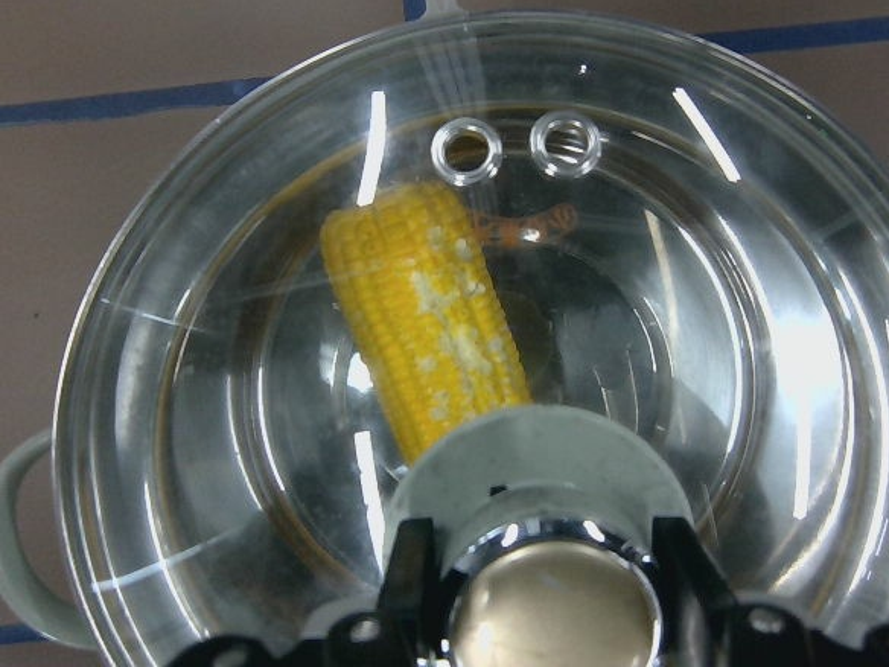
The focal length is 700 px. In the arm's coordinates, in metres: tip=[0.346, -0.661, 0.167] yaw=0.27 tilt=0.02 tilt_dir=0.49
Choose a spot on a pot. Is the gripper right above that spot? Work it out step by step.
Pot: pixel (716, 277)
Spot straight below the gripper: (543, 561)
Offset right in the image ~ 0.069 m
Offset up in the image ~ 0.058 m
Image right, in the arm's axes = (cos(yaw), sin(yaw)) = (cos(0.27), sin(0.27)) = (0.964, 0.267)
Image up, in the arm's axes = (-sin(yaw), cos(yaw)) = (-0.267, 0.964)
Move = offset right * image right + offset up * image up = 0.069 * (0.964, 0.267) + 0.058 * (-0.267, 0.964) = (0.051, 0.074) m
Target = tip + move = (0.346, -0.661) + (0.051, 0.074) = (0.397, -0.587) m
Length of the move = sqrt(0.051**2 + 0.074**2) = 0.090 m
Lined up (within 0.02 m)? 0.090 >= 0.02, so no
